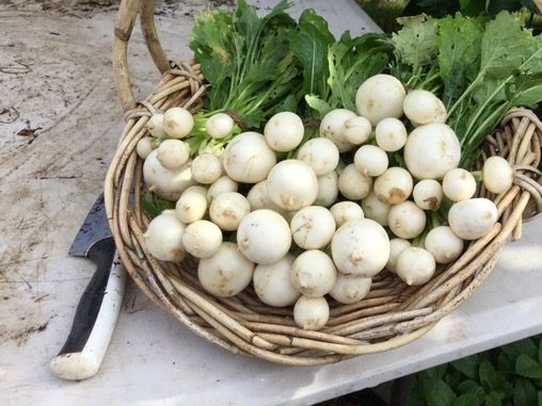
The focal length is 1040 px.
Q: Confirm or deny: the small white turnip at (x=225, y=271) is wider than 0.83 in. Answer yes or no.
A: Yes
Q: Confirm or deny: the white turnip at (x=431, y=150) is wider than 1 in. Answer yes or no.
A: Yes
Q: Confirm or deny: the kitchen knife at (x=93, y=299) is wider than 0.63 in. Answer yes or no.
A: Yes
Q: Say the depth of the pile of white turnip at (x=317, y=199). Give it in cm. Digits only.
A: 99.0
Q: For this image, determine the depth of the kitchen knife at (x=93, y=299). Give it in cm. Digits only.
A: 95.0
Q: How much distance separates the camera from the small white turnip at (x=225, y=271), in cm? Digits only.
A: 90.3
